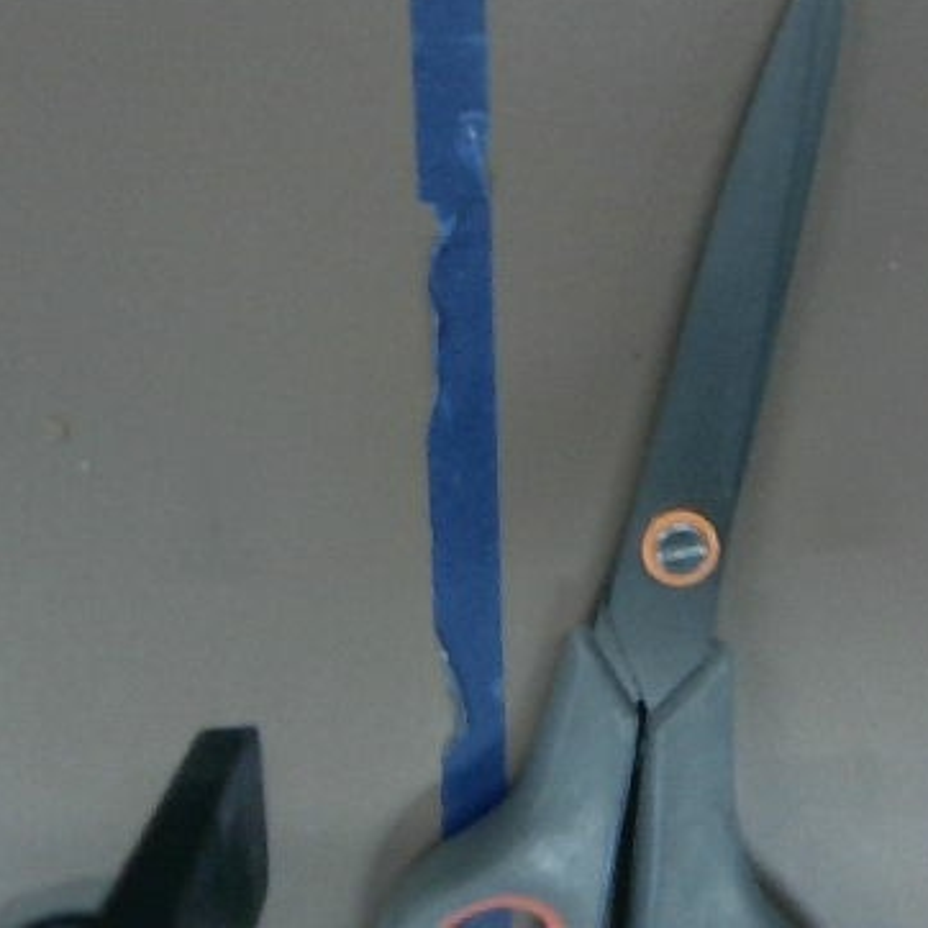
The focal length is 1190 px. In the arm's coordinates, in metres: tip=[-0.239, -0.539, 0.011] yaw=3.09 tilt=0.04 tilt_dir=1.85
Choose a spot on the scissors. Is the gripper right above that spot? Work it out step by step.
Scissors: pixel (619, 831)
Where the gripper would land: (603, 722)
Offset right in the picture ≈ 0.003 m
Offset up in the picture ≈ -0.017 m
Picture right, in the arm's axes = (cos(yaw), sin(yaw)) = (cos(3.09), sin(3.09)) = (-0.999, 0.052)
Picture up, in the arm's axes = (-sin(yaw), cos(yaw)) = (-0.052, -0.999)
Move = offset right × picture right + offset up × picture up = 0.003 × (-0.999, 0.052) + (-0.017) × (-0.052, -0.999) = (-0.002, 0.017) m
Goal = tip + move = (-0.239, -0.539) + (-0.002, 0.017) = (-0.241, -0.522) m
Distance to move = √((-0.002)² + 0.017²) = 0.017 m
Lined up (within 0.02 m)? 0.017 < 0.02, so yes
